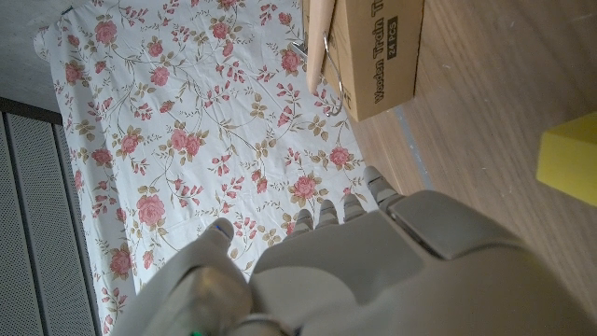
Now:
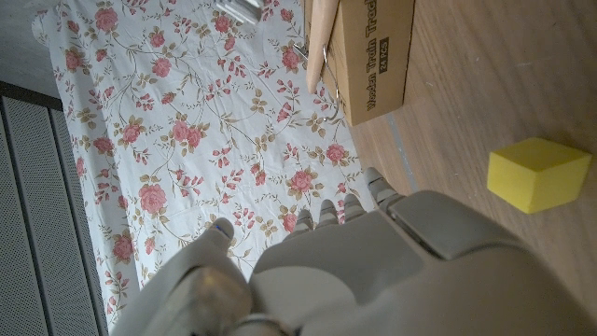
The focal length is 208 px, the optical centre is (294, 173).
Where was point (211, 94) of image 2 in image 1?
[209, 101]
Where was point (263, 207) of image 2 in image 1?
[265, 216]
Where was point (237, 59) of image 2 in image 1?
[235, 64]
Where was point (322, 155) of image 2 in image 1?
[325, 159]
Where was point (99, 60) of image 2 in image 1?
[98, 72]
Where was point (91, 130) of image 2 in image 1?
[90, 142]
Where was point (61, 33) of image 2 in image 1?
[61, 47]
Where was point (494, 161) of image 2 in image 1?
[550, 142]
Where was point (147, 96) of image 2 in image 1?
[146, 106]
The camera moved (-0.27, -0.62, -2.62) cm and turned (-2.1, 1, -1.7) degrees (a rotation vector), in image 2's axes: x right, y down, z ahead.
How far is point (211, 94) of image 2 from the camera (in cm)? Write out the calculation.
In image 1: (209, 101)
Lens distortion: small, but non-square pixels can throw off triangulation
Depth ≈ 63.4 cm
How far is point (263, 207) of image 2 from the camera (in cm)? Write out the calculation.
In image 1: (265, 216)
Lens distortion: small
With the camera's turn undone = (265, 216) rotated by (2.1, -1, 1.7) degrees = (260, 207)
Parallax in x = 260 - 263 = -3 px, too small to triangulate
Depth ≈ 58.7 cm
